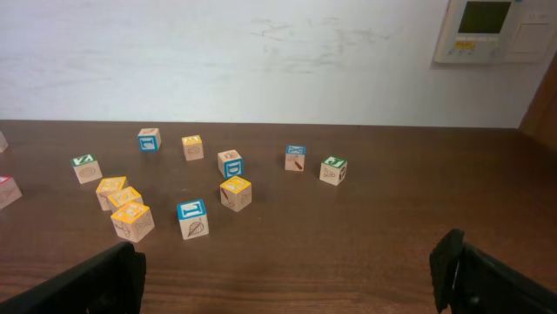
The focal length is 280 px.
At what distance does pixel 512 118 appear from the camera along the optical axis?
0.62m

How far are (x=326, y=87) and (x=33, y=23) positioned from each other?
0.58 m

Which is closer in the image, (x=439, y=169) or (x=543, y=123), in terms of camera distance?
(x=439, y=169)

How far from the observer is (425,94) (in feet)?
1.96

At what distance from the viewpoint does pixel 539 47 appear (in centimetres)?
54.7

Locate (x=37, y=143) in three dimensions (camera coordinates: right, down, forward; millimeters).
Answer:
(-444, -23, 521)

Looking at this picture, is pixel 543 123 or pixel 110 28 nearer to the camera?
pixel 110 28

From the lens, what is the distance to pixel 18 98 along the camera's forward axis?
0.59 metres

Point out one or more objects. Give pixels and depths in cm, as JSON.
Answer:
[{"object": "blue-topped cube", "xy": [192, 218], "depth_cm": 31.5}]

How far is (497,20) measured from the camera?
51.9 cm

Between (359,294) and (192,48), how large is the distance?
508 millimetres

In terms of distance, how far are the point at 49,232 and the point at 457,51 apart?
719 mm

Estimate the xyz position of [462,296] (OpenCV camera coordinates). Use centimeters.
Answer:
(5.5, 4.2, 8.3)

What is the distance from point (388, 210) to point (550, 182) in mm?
293

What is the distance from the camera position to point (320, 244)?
0.32 metres

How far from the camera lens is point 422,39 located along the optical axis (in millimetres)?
546

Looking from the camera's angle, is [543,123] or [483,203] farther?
[543,123]

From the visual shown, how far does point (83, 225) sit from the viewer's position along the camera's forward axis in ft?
1.11
